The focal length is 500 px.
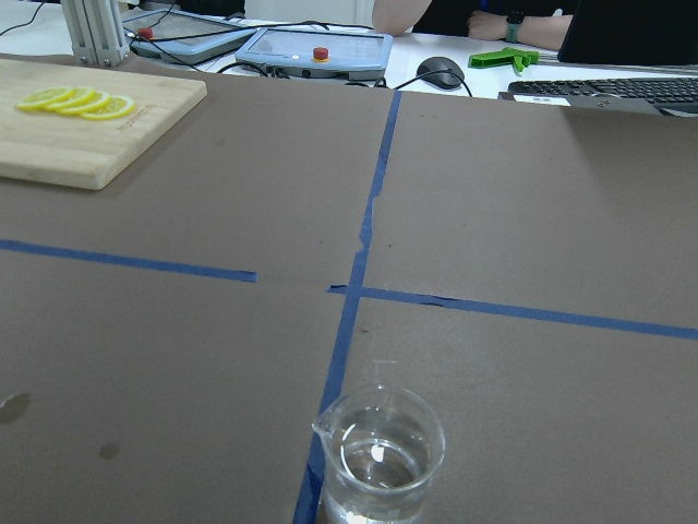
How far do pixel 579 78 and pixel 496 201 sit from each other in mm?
736

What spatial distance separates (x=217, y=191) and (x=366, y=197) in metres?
0.14

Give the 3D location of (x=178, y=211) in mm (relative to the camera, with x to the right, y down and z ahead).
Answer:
(-146, -42, 427)

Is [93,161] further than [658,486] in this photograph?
Yes

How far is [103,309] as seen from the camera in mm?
333

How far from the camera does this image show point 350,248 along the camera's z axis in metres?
0.40

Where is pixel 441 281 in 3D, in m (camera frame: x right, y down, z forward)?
(0.067, 0.015, 0.371)

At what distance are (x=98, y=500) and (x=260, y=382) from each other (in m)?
0.10

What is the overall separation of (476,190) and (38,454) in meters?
0.39

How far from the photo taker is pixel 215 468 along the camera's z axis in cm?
25.1

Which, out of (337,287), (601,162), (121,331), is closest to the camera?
(121,331)

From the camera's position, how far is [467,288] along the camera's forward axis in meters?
0.37

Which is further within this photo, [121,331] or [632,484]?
[121,331]

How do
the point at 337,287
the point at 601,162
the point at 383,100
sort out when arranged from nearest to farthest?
the point at 337,287 → the point at 601,162 → the point at 383,100

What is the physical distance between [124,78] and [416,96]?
14.17 inches

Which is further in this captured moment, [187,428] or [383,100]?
[383,100]

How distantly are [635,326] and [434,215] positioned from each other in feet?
0.58

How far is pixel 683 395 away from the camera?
0.983ft

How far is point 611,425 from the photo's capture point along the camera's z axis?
0.924ft

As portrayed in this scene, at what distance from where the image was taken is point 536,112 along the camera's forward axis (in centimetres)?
62.8

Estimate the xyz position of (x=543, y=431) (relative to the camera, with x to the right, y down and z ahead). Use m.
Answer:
(0.106, 0.094, 0.276)

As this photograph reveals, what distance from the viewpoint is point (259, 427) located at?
270 millimetres

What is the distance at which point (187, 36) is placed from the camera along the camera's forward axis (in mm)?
1049
